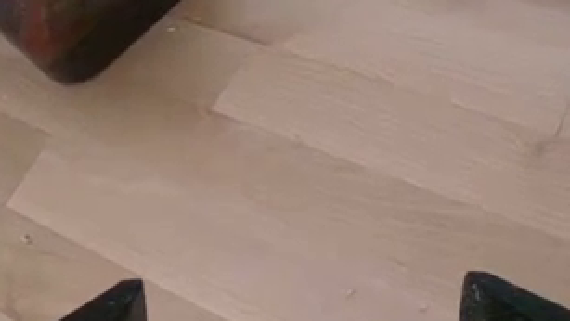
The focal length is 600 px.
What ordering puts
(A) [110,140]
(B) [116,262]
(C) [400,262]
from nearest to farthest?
(C) [400,262] < (B) [116,262] < (A) [110,140]

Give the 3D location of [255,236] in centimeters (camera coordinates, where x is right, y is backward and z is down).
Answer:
(-1.5, -28.4, 3.6)

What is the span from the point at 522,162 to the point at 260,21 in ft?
0.520

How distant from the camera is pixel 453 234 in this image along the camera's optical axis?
10.59 inches

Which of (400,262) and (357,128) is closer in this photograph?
(400,262)

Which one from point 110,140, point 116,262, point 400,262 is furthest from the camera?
point 110,140

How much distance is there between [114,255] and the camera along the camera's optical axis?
0.292 metres

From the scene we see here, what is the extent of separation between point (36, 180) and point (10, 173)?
1.8cm

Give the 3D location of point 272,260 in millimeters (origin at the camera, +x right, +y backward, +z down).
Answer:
(-6, -277, 46)

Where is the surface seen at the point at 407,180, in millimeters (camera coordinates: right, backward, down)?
(56, -285, 10)

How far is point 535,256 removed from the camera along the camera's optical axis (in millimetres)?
259

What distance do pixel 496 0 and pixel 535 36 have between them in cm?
2.9

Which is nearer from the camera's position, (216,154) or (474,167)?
(474,167)

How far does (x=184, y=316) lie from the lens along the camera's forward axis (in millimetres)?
271

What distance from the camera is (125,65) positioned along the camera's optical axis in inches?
13.71

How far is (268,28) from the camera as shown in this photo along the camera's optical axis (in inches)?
13.49

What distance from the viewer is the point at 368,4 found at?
1.109 feet

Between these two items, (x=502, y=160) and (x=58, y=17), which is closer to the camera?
(x=502, y=160)

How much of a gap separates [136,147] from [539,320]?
264 millimetres

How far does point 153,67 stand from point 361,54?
116 millimetres

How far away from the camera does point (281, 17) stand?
13.57 inches

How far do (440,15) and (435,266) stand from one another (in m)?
0.137

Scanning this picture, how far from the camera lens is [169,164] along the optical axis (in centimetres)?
31.1
